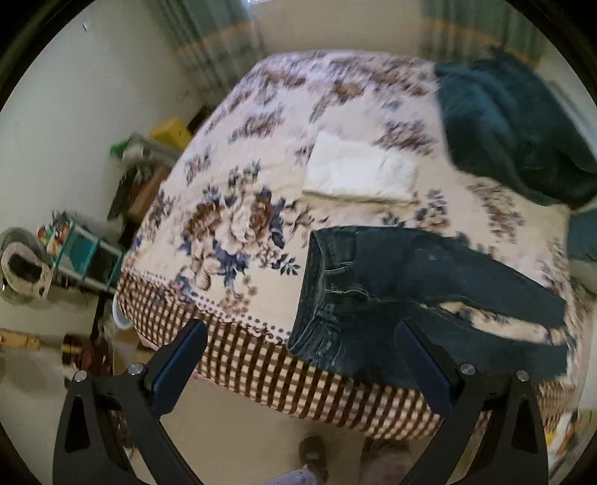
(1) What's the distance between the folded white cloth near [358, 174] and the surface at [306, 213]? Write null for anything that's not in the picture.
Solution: About 18.6 centimeters
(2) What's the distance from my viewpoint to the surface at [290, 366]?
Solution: About 44.1 centimeters
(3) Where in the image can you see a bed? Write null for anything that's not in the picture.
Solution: [239, 231]
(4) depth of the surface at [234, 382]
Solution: About 45.1 centimeters
